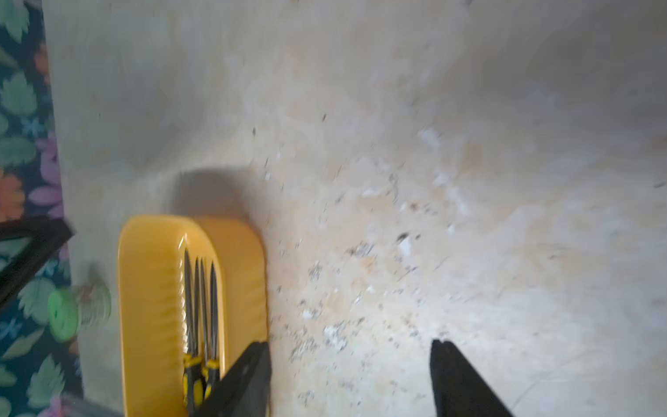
Operator: Measure how much further back point (304,188) is relative to point (394,103). Measure in centimetres. Number only.
Robot: 4.7
Operator: Determine the distance from point (428,133) to point (112,6). Measure in centimetres. Number only.
Robot: 49.2
Operator: Give me the range from the camera to point (235,78). Measure in centimetres. Number only.
Robot: 30.8
